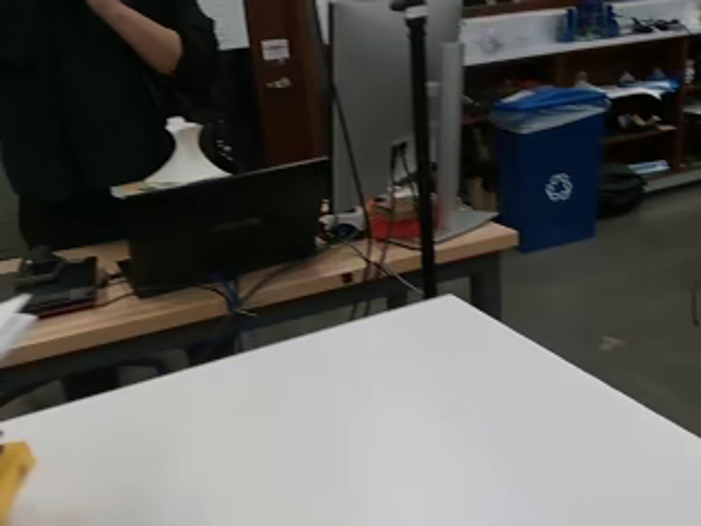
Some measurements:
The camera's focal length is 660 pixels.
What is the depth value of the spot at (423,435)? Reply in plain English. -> Close to 0.528 m.
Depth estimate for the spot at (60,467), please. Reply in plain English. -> I'd say 0.537 m.
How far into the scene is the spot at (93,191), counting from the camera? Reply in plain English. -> The depth is 1.506 m.
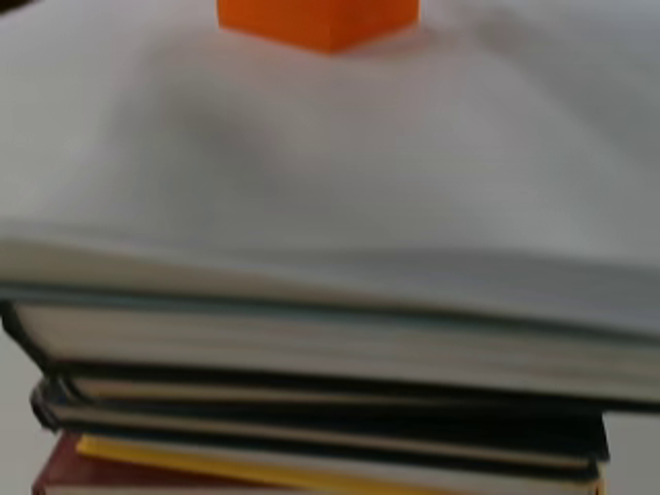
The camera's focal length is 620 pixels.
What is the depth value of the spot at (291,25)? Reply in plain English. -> Close to 0.155 m.
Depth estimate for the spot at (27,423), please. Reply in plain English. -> I'd say 0.277 m.
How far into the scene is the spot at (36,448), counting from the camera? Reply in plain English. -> The depth is 0.266 m.
